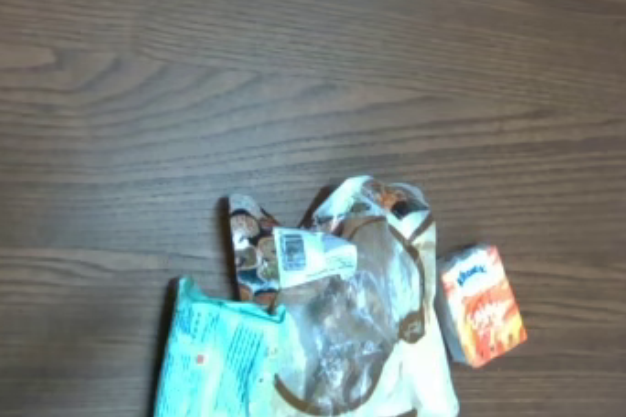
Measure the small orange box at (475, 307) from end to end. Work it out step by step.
Physical size ≈ 7.7 cm
Edge pixels: (456, 255), (493, 356)
Size in the image = √((493 − 456)² + (356 − 255)²) = 108 px
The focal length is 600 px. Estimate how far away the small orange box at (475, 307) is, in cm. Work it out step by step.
Distance = focal length × physical size ÷ size in the image = 600 × 7.7 ÷ 108 = 42.8 cm
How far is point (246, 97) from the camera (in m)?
0.395
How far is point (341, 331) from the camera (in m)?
0.384
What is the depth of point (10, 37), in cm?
35.5
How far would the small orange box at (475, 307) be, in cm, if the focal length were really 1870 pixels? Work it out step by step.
Distance = focal length × physical size ÷ size in the image = 1870 × 7.7 ÷ 108 = 133.3 cm
